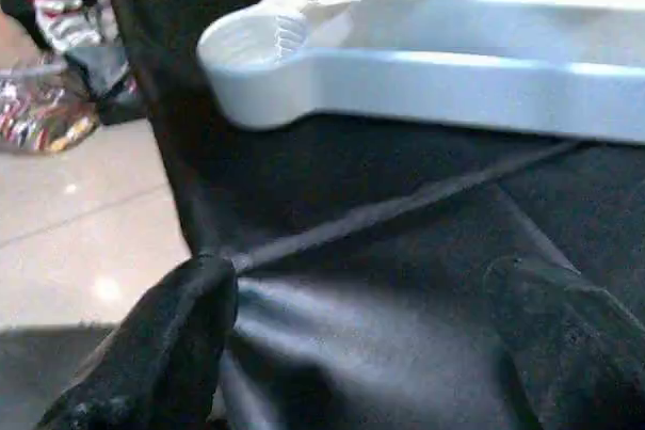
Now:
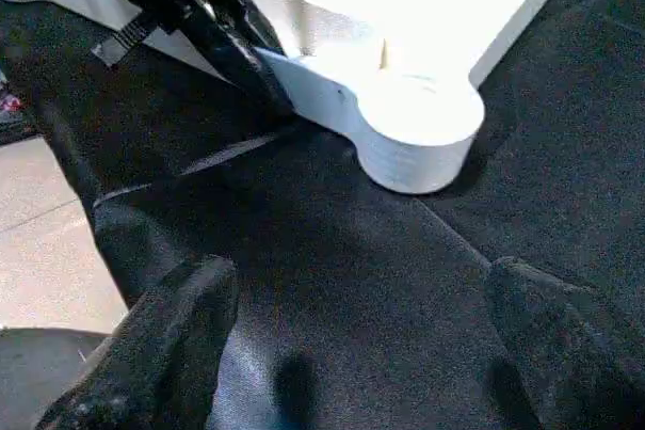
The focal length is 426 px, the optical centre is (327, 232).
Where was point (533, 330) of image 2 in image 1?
on the gripper
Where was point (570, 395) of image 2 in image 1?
on the gripper
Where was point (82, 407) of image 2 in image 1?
on the gripper
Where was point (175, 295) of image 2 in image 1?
on the gripper
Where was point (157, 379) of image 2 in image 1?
on the gripper
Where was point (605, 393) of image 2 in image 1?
on the gripper
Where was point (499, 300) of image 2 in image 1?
on the gripper
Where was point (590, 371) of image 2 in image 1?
on the gripper
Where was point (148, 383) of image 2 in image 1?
on the gripper
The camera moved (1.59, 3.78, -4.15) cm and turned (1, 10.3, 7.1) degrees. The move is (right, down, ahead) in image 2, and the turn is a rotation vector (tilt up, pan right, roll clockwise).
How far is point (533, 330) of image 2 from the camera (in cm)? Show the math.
Same point in image 1: it moves with the camera, so can't triangulate
Depth ≈ 8.1 cm
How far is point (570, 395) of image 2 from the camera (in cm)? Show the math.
Same point in image 1: it moves with the camera, so can't triangulate
Depth ≈ 7.1 cm
